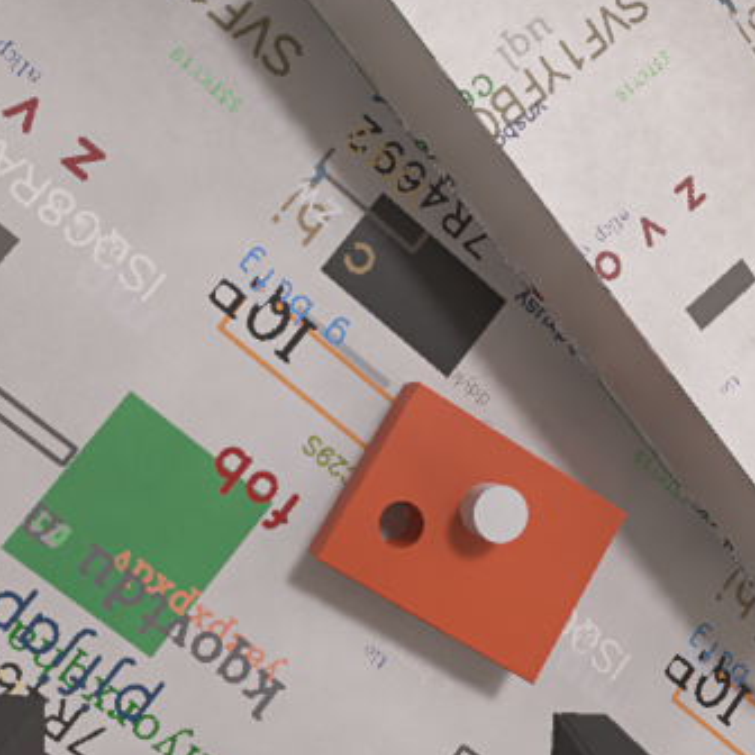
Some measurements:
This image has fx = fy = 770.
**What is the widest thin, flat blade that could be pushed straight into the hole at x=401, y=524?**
approx. 0.4 inches

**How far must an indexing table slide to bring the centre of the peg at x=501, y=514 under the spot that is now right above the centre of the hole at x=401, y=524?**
approx. 0.9 inches

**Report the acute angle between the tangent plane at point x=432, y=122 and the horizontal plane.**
approx. 90°

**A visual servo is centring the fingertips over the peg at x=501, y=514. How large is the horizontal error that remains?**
approx. 2.5 inches

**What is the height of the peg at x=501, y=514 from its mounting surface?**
approx. 0.3 inches

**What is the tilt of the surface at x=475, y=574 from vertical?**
approx. 90°

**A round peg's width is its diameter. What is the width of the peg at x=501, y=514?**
approx. 0.5 inches

